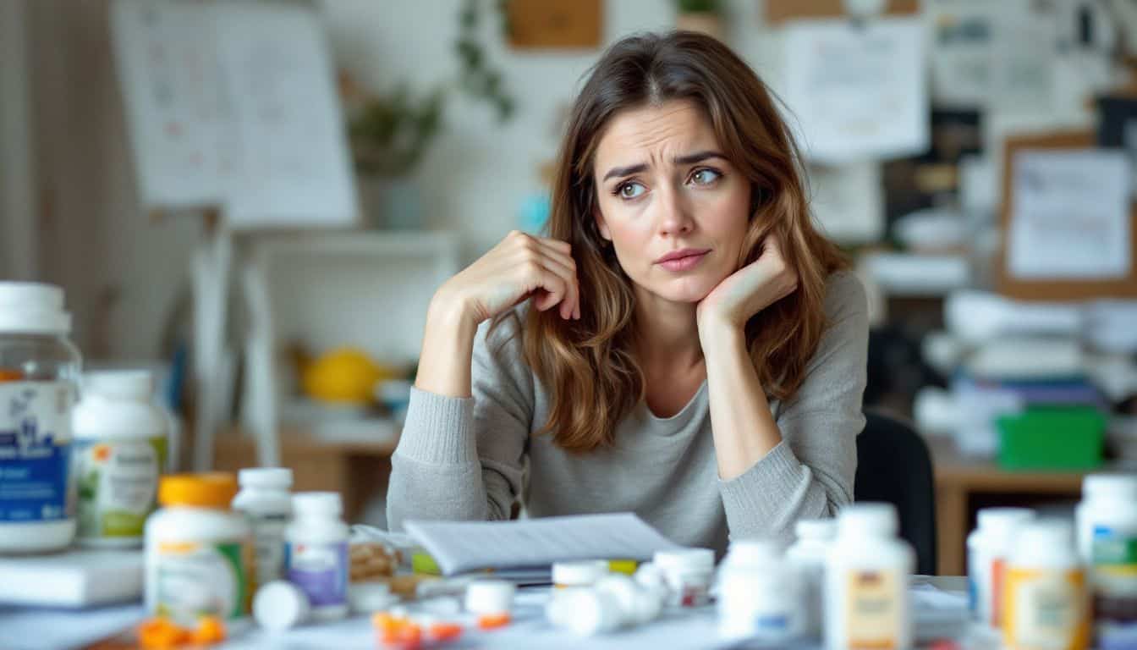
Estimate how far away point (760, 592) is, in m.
1.579
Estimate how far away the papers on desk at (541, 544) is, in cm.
175.8
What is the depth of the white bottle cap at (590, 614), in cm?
161.4
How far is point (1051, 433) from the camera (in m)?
2.996
